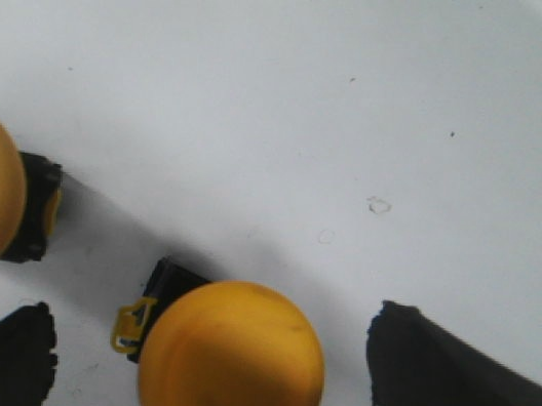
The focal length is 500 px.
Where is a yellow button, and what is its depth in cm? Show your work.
Position in the image: (232, 375)
Edge pixels: (138, 377), (323, 377)
Apparent span = 323 - 138 = 185 px
Physical span: about 3.8 cm
Depth = focal length * physical span / apparent span = 500 * 3.8 / 185 = 10.3 cm
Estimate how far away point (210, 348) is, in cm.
10.0
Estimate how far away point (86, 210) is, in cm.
16.8
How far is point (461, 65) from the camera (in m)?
0.195
